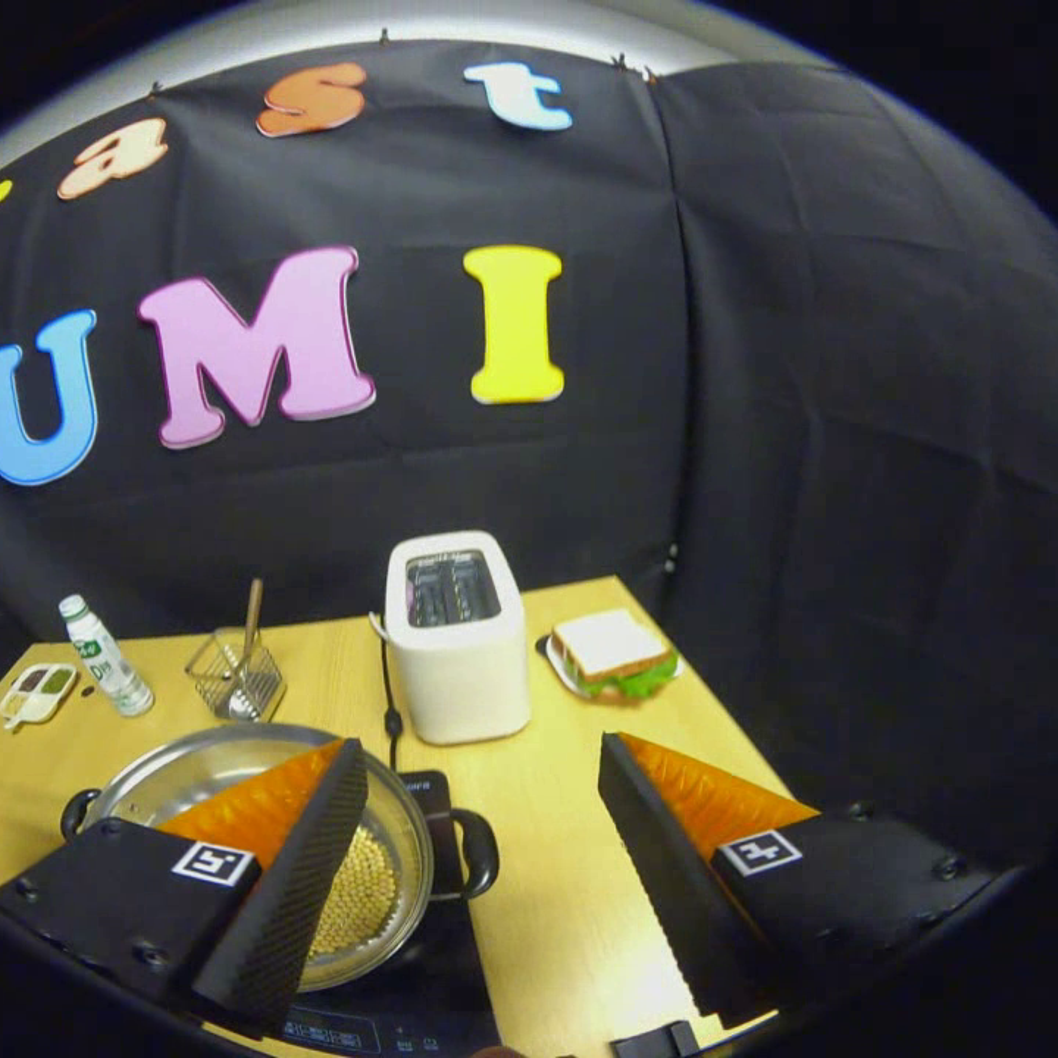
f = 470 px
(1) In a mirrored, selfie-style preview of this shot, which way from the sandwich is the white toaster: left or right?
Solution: right
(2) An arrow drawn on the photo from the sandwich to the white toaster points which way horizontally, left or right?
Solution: left
